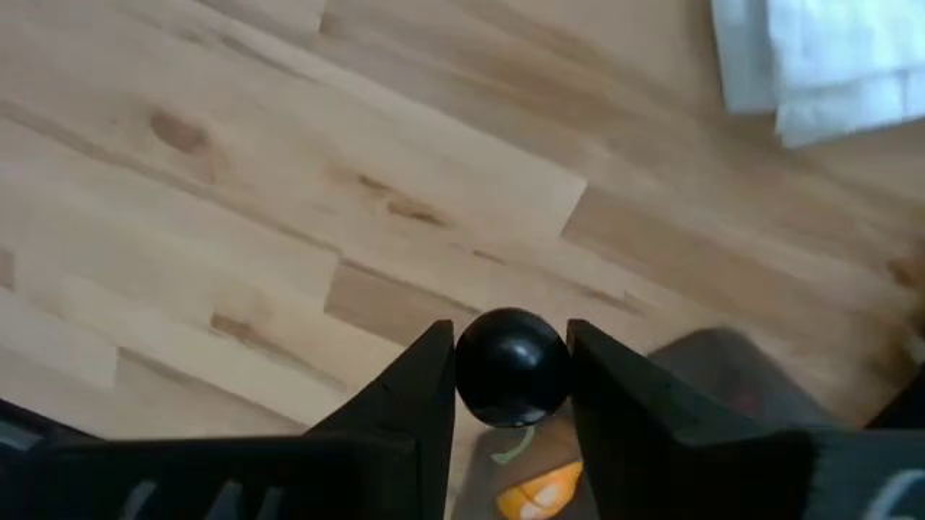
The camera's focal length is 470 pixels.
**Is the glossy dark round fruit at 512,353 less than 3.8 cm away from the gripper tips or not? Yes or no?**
Yes.

